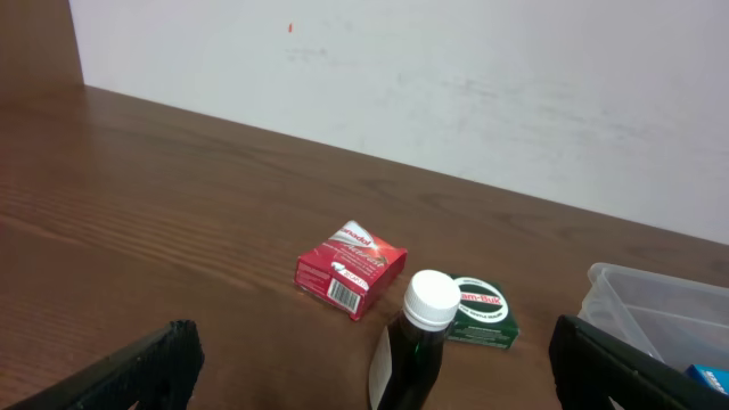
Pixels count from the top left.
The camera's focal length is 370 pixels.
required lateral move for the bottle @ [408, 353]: right
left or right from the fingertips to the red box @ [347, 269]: left
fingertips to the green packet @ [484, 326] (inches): 9.9
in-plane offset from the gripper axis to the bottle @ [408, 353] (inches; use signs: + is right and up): [+1.0, -3.9]
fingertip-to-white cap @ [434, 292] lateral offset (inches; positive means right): +1.5
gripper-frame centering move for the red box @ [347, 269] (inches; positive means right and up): [-0.7, -4.6]
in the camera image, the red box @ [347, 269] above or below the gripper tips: above
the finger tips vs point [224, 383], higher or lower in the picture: higher
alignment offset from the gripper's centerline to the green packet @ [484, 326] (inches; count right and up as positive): [+3.9, -6.2]
